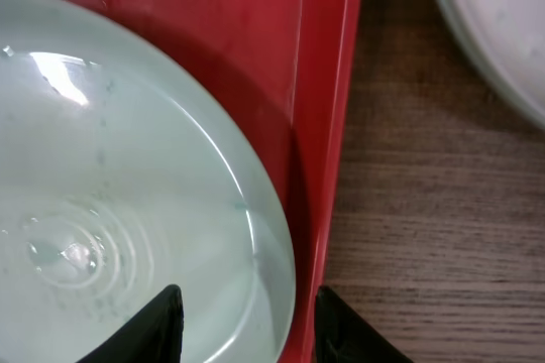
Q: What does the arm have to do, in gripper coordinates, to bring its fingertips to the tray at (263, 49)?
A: 0.005 meters right, 0.065 meters up, 0.049 meters forward
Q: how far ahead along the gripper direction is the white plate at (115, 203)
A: 0.038 meters
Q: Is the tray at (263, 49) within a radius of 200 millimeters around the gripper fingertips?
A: yep
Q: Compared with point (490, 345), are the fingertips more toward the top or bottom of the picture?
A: top
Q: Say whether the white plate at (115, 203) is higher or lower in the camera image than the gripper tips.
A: higher
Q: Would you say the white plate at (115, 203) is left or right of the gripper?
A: left
